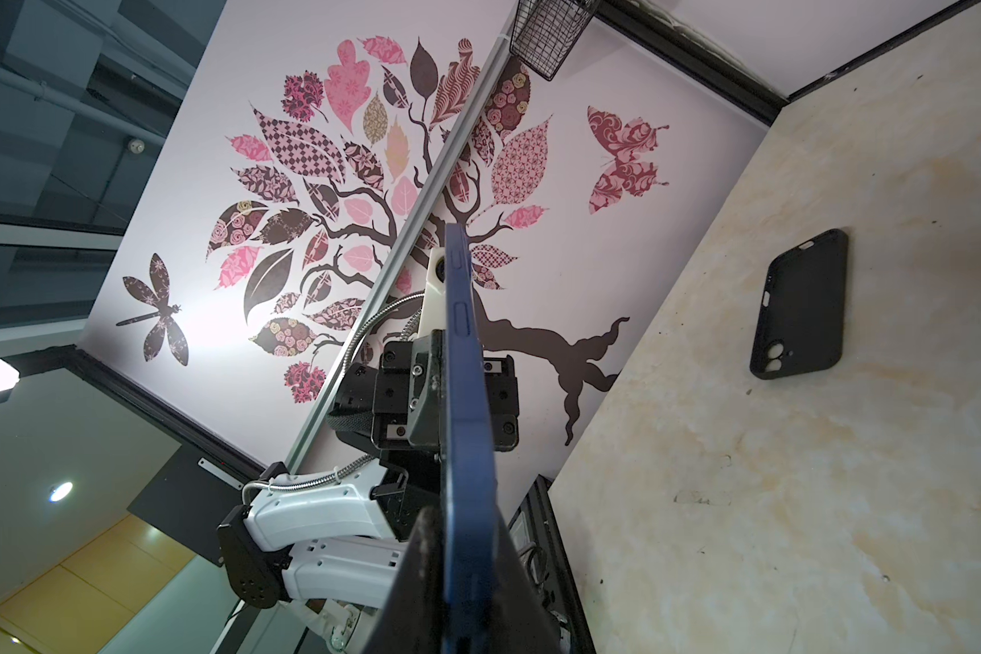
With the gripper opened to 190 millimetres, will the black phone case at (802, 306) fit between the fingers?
Yes
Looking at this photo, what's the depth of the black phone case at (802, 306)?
About 36.9 centimetres
